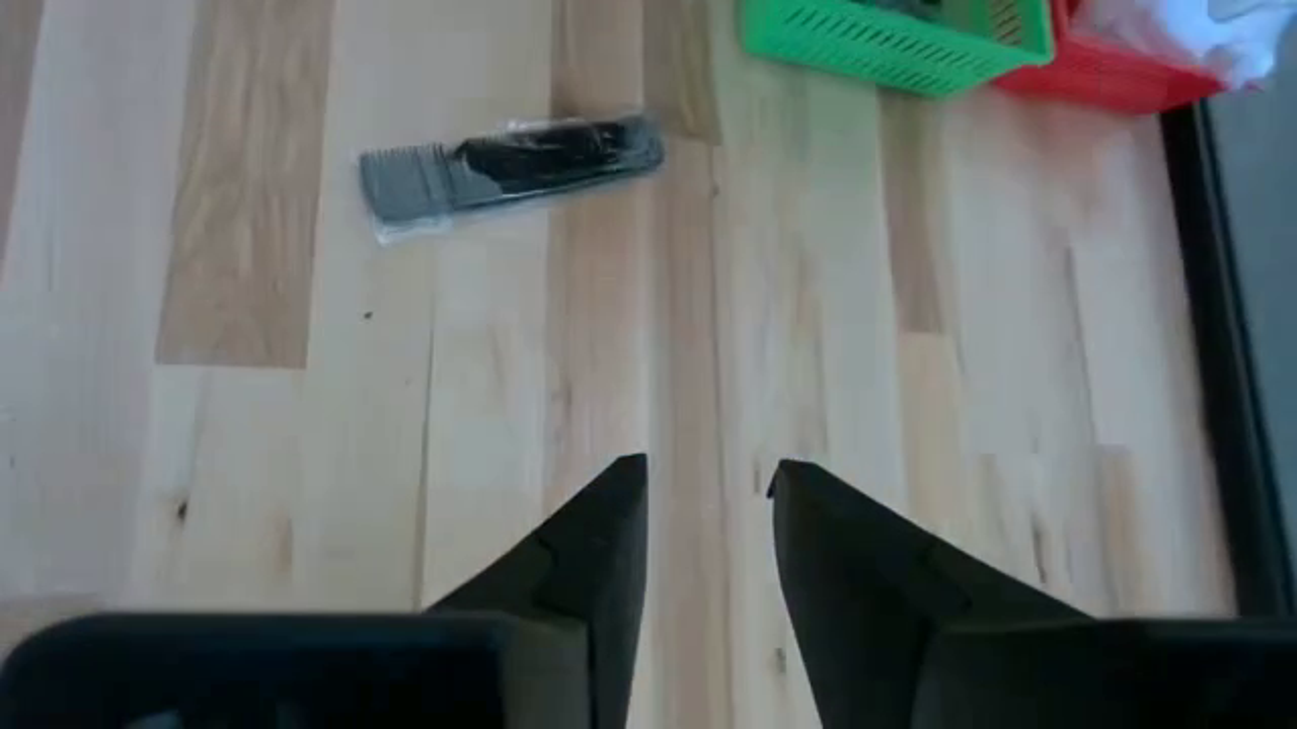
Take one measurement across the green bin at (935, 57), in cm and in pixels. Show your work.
Physical size ~ 14.7 cm
Opposite edges: (748, 47), (1052, 47)
Size in pixels = 1052 - 748 = 304 px
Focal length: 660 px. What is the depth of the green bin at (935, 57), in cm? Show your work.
Distance from the camera = focal length * physical size / size in pixels = 660 * 14.7 / 304 = 31.9 cm
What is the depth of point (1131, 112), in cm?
41.2
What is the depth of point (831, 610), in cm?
8.0
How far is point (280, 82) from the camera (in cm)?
25.0
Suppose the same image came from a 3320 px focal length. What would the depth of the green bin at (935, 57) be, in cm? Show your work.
Distance from the camera = focal length * physical size / size in pixels = 3320 * 14.7 / 304 = 160.5 cm
